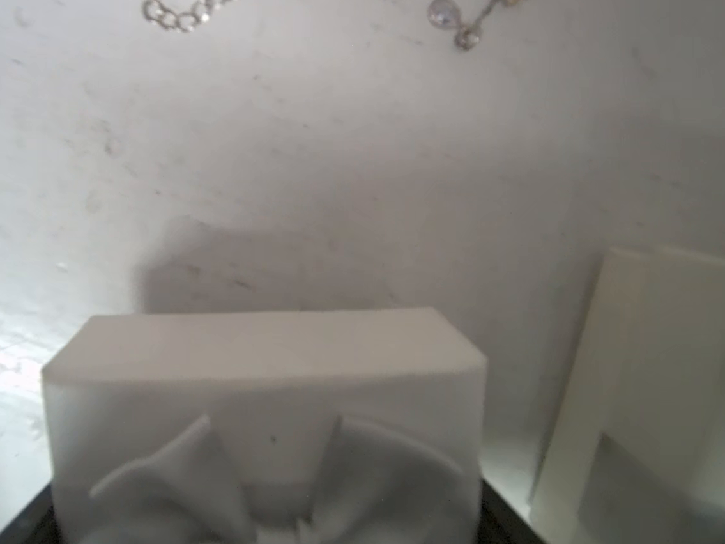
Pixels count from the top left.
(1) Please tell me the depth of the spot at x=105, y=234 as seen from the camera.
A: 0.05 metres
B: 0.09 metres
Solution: B
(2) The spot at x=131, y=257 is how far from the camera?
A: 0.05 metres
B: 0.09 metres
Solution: B
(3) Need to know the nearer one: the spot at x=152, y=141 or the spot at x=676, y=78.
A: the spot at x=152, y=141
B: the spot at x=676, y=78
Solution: A
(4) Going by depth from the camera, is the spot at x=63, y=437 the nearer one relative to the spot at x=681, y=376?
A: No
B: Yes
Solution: B
